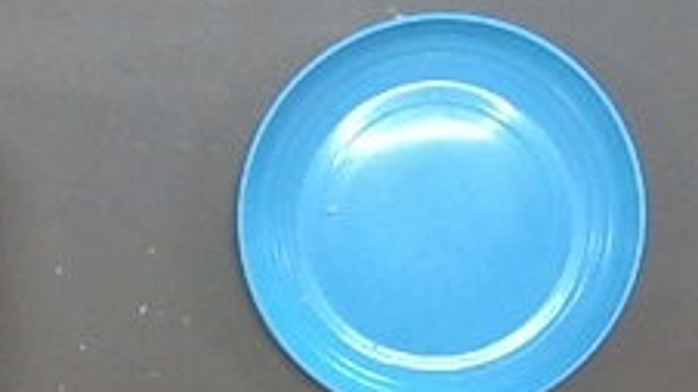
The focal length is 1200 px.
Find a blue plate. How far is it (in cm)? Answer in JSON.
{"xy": [440, 205], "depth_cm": 59.9}
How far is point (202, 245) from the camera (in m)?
0.608
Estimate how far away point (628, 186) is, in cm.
58.1
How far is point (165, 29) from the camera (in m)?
0.595
